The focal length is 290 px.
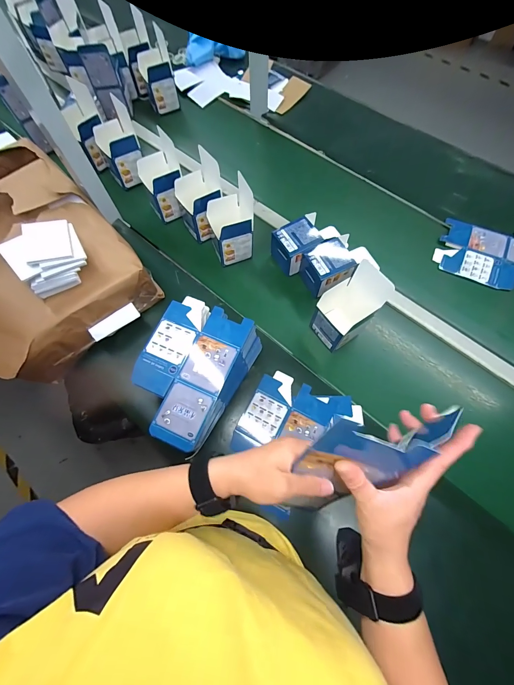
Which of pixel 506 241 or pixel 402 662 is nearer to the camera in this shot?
pixel 402 662

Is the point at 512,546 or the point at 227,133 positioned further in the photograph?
the point at 227,133

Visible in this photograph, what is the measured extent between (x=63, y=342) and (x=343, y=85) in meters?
2.310

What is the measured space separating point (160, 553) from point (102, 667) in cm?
6.5

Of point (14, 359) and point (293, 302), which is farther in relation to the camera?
point (293, 302)

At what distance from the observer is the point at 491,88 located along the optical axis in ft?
6.045

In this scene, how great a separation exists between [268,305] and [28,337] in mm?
484

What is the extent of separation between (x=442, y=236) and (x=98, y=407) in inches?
38.37

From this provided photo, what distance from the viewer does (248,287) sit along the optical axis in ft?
2.308

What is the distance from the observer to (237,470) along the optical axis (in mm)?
286

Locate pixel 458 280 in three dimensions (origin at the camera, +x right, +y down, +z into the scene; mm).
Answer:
(477, -147, 680)

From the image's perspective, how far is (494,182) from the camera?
2.521ft

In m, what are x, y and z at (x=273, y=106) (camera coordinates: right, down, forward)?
(0.050, -0.716, 0.874)

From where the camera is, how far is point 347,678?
0.593 feet

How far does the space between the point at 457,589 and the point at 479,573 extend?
0.046m

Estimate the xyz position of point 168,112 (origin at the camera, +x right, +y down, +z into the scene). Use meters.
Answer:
(-0.273, -0.712, 0.892)

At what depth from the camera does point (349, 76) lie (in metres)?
1.829

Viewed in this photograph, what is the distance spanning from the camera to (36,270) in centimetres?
52.1

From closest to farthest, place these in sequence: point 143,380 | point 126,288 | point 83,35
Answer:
point 143,380, point 126,288, point 83,35

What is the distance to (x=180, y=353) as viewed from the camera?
49.8cm

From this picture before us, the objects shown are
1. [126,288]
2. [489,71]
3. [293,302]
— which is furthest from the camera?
[489,71]

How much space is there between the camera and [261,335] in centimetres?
61.7

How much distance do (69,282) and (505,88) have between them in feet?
8.960
